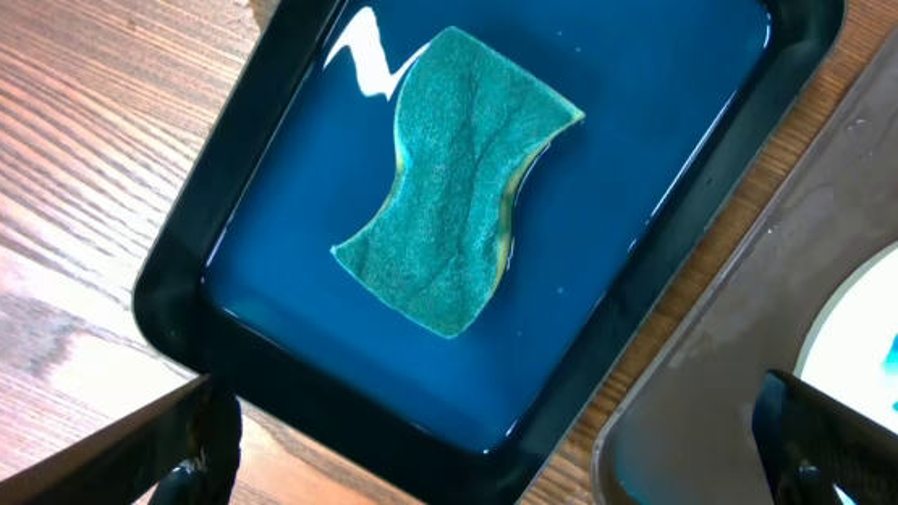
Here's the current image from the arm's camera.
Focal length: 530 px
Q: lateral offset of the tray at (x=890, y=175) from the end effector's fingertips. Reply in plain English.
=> Centering the tool tip on the tray at (x=890, y=175) calls for a sideways translation of 7.1 inches right.
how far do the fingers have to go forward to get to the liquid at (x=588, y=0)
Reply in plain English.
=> The forward distance from the fingertips along the gripper's axis to the liquid at (x=588, y=0) is 7.0 inches.
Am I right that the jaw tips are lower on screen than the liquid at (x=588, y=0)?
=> Yes.
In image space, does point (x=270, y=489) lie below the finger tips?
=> Yes.
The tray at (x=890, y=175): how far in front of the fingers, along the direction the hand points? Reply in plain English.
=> The forward distance from the fingertips along the gripper's axis to the tray at (x=890, y=175) is 5.9 inches.
